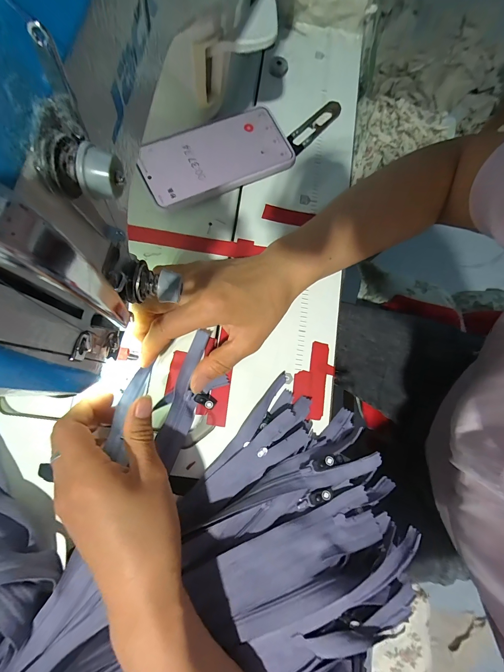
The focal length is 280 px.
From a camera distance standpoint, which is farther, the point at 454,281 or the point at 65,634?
the point at 454,281

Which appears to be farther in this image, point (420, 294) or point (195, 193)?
point (420, 294)

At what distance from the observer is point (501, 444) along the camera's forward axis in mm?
223

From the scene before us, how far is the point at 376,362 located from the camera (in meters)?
0.45

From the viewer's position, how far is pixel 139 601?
165 mm

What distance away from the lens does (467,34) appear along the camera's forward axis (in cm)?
140.6

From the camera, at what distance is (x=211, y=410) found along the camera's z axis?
0.868 feet

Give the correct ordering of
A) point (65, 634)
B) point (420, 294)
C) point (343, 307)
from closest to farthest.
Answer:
point (65, 634) → point (343, 307) → point (420, 294)

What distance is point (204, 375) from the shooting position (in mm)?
235

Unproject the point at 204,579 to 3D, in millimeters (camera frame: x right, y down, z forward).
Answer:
(-38, 192, 224)

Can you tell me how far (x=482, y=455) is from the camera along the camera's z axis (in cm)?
22.9

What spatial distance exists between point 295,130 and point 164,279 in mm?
281

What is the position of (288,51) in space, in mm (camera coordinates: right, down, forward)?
(43, -340, 339)

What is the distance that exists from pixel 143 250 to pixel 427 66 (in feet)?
5.57

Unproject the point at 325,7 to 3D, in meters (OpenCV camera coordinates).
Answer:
(0.085, -0.381, 0.329)

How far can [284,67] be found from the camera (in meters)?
0.33

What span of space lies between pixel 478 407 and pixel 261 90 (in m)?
0.40

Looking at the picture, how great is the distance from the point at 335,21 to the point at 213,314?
0.40 metres

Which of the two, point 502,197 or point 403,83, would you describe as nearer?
point 502,197

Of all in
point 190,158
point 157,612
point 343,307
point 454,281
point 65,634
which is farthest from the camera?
point 454,281

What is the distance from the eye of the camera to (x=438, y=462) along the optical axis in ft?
1.25

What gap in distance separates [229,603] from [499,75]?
7.495 feet

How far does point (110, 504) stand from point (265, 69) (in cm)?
44.6
